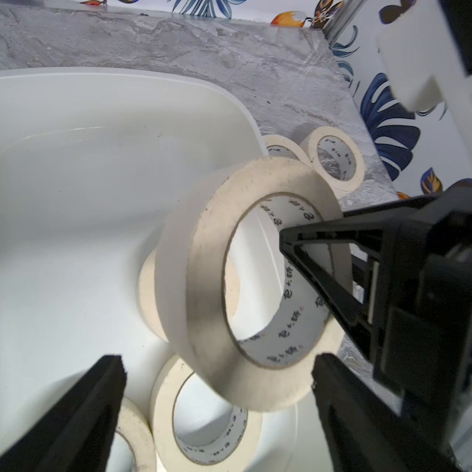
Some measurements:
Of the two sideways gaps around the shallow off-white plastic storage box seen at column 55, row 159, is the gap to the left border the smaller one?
Yes.

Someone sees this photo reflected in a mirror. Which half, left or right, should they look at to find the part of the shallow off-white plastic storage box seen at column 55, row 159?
Right.

